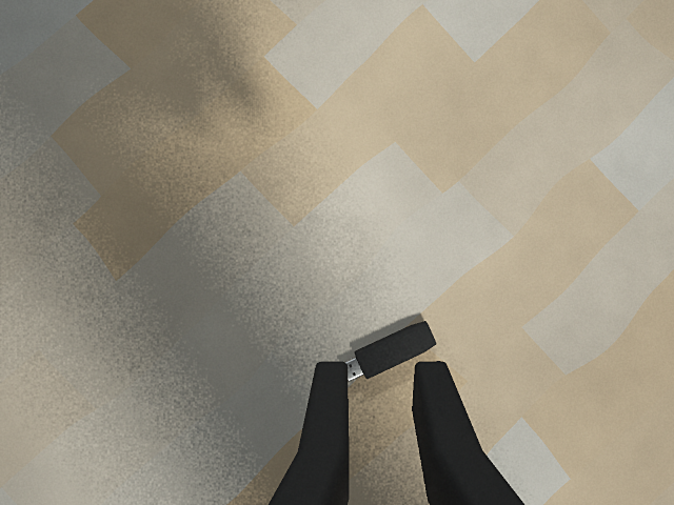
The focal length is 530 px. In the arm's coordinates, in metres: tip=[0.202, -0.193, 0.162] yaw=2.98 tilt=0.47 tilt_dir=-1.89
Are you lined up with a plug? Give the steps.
Plug: pixel (391, 350)
Going straight down, the gripper lands at: (341, 326)
Offset right in the picture ≈ 0.020 m
Offset up in the picture ≈ -0.010 m
Picture right, in the arm's axes = (cos(yaw), sin(yaw)) = (cos(2.98), sin(2.98)) = (-0.987, 0.161)
Picture up, in the arm's axes = (-sin(yaw), cos(yaw)) = (-0.161, -0.987)
Move = offset right × picture right + offset up × picture up = 0.020 × (-0.987, 0.161) + (-0.010) × (-0.161, -0.987) = (-0.018, 0.013) m
New position = tip + move = (0.202, -0.193) + (-0.018, 0.013) = (0.184, -0.180) m
Length of the move = √((-0.018)² + 0.013²) = 0.022 m
Lined up (within 0.02 m)? 0.022 ≥ 0.02, so no
